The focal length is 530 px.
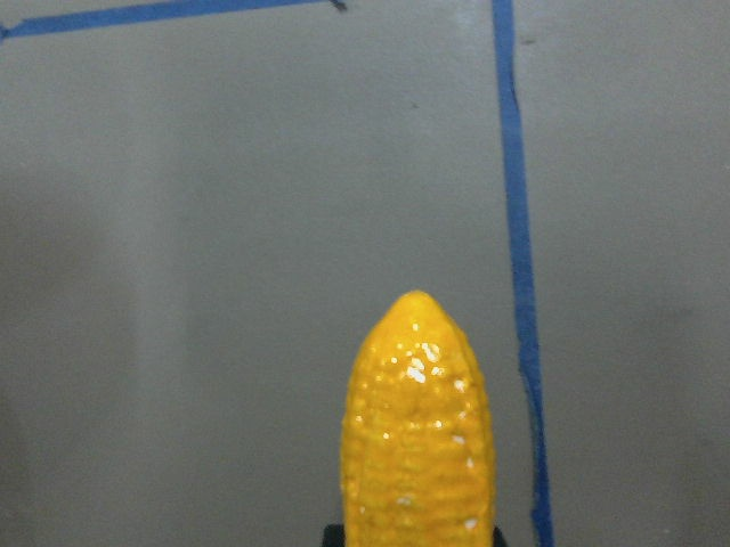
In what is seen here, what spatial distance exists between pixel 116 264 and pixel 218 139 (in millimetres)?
84

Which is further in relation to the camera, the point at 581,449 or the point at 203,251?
the point at 203,251

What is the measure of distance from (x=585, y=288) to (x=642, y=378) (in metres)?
0.05

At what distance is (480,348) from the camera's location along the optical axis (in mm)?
251

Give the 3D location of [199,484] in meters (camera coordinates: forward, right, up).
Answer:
(0.262, -0.083, -0.106)

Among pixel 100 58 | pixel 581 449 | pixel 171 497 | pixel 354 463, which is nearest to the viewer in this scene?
pixel 354 463

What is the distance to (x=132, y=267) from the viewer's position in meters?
0.27

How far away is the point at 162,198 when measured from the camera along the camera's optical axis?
0.904 ft

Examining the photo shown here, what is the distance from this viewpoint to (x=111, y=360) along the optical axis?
272 mm

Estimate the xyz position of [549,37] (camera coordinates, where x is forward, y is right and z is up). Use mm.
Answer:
(259, 90, 115)

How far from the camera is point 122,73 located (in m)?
0.28

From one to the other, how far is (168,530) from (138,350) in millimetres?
91

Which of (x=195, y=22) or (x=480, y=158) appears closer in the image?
(x=480, y=158)

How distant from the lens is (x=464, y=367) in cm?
13.6

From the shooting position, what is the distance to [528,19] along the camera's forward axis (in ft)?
0.85

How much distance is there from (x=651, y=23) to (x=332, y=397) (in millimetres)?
238

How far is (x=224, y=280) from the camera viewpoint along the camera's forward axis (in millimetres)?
268

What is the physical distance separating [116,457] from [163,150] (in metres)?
0.16

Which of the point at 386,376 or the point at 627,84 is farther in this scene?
the point at 627,84

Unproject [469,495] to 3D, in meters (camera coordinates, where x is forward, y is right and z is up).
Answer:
(0.125, 0.024, -0.053)

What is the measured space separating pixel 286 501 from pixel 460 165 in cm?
18.5

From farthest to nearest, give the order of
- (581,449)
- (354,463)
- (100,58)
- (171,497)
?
1. (100,58)
2. (171,497)
3. (581,449)
4. (354,463)

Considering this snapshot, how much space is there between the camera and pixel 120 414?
0.27 m
